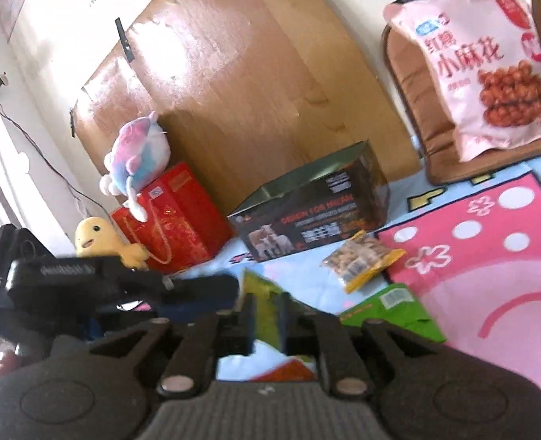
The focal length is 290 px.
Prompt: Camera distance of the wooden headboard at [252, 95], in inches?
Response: About 19in.

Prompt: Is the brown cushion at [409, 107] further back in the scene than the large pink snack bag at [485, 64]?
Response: Yes.

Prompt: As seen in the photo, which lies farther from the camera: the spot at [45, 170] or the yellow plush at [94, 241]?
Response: The spot at [45, 170].

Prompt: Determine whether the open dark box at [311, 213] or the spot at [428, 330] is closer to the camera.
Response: The spot at [428, 330].

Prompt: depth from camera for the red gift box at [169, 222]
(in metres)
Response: About 0.56m.

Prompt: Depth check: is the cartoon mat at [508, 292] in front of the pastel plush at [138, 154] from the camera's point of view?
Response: Yes.

